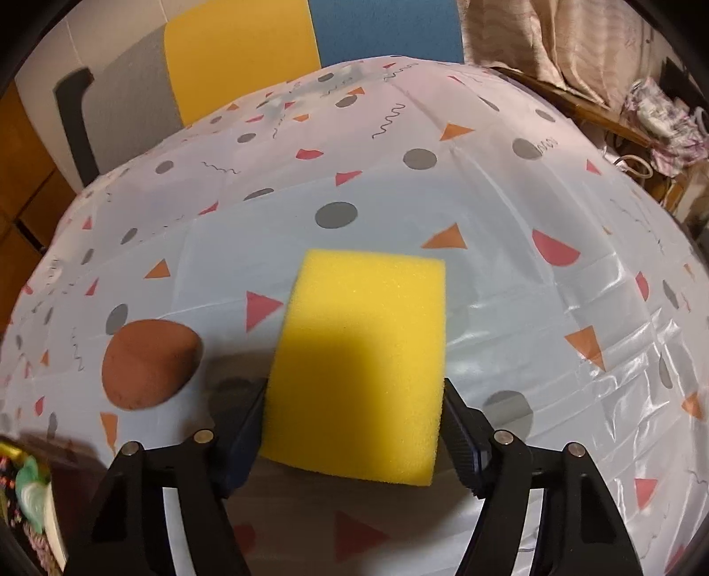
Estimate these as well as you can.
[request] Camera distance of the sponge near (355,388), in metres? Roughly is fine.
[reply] approx. 0.10 m
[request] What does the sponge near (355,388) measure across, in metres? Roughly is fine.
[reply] approx. 0.07 m
